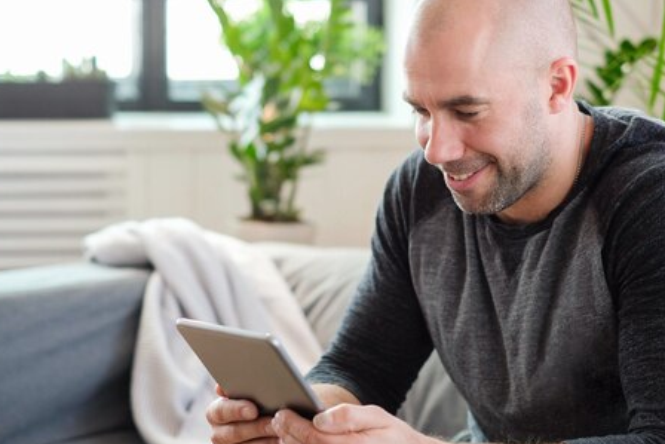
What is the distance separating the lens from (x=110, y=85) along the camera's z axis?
352 cm

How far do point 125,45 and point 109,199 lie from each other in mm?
553

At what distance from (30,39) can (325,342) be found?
5.37 feet

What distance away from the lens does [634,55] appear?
2.55m

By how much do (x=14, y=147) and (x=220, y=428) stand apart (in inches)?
77.7

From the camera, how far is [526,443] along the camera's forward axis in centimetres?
164

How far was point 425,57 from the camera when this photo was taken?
1.55 metres

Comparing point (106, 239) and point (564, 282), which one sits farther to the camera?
point (106, 239)

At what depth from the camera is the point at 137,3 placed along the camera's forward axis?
3.77 m

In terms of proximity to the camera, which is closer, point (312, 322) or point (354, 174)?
point (312, 322)

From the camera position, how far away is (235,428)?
60.4 inches

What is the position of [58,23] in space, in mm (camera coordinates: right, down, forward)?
(-752, -546, 3708)

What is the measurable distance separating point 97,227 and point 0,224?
24 centimetres

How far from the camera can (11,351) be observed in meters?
2.23

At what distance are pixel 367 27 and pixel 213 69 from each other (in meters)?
0.46

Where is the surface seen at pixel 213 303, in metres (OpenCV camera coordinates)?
(-0.22, 0.15, 2.44)

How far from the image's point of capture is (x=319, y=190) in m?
3.62

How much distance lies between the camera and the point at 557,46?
1575 mm

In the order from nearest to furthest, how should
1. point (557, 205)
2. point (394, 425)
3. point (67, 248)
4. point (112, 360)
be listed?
point (394, 425), point (557, 205), point (112, 360), point (67, 248)

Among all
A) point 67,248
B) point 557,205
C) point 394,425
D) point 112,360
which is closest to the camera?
point 394,425

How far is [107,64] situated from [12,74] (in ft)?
1.14

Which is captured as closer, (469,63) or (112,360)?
(469,63)

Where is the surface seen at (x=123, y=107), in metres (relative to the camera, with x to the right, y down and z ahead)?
(-0.59, -0.32, 3.80)
